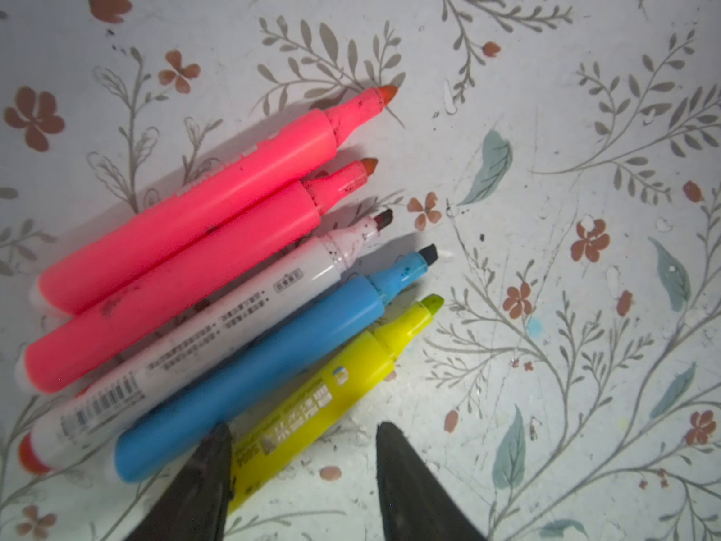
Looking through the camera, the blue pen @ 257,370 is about 3.5 in away.
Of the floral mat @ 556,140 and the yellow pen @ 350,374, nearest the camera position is the yellow pen.
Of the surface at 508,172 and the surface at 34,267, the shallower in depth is the surface at 34,267.
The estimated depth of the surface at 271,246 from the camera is 3.4 in.
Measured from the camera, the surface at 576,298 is 5.3 in away.
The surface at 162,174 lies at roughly 3.5 in from the camera.
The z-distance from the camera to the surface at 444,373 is 4.8 in.
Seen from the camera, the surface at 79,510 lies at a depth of 3.5 in.
